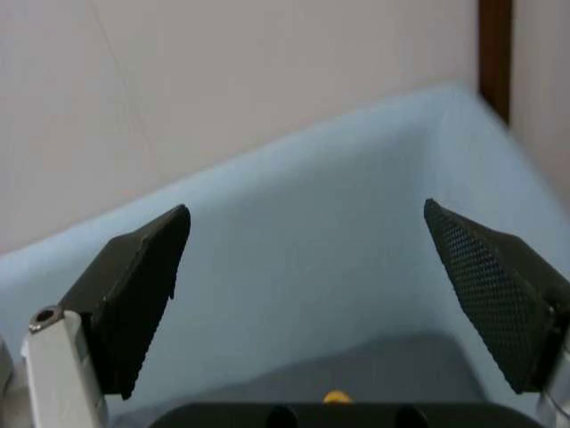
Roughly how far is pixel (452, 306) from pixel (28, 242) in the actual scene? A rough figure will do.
1.00 metres
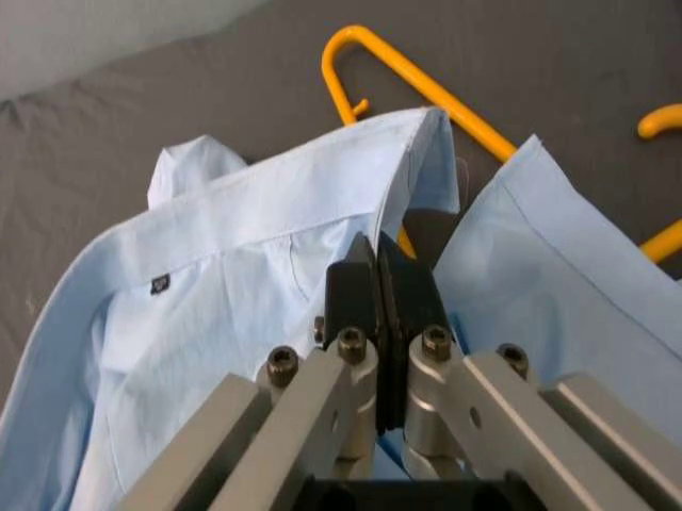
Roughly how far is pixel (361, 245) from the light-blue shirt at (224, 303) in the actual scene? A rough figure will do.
0.13 metres
